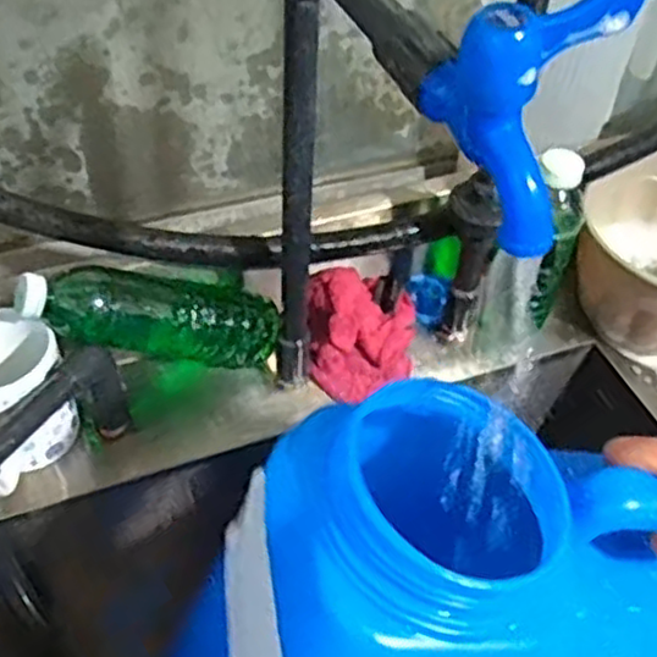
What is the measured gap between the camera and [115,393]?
628 mm

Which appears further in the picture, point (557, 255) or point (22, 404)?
point (557, 255)

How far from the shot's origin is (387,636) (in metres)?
0.367

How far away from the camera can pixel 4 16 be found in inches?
24.40

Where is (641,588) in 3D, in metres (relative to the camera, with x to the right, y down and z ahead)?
(0.172, 0.143, 0.462)

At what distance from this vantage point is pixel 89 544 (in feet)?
2.886

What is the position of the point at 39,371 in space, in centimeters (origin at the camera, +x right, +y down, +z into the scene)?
(-20.3, 3.1, 59.1)

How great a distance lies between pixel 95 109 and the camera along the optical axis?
2.292ft

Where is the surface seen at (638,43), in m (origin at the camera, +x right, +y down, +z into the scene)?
(0.274, -0.252, 0.754)

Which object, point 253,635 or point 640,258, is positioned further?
point 640,258

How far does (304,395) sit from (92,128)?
285 mm

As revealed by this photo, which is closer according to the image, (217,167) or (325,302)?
(325,302)

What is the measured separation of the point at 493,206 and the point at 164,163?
311 mm

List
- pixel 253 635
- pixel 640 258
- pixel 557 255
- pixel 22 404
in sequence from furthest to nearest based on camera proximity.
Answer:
pixel 640 258, pixel 557 255, pixel 22 404, pixel 253 635

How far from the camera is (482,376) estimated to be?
0.747 m

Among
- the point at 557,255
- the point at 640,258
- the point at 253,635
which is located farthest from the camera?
the point at 640,258

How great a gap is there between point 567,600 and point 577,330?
1.209 ft

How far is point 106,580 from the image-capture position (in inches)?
34.90

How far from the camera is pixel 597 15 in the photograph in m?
0.298

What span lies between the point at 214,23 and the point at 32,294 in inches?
10.47

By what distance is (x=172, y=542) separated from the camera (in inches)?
35.52

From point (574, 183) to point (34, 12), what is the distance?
41.7 cm

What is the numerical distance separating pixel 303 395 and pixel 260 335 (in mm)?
64
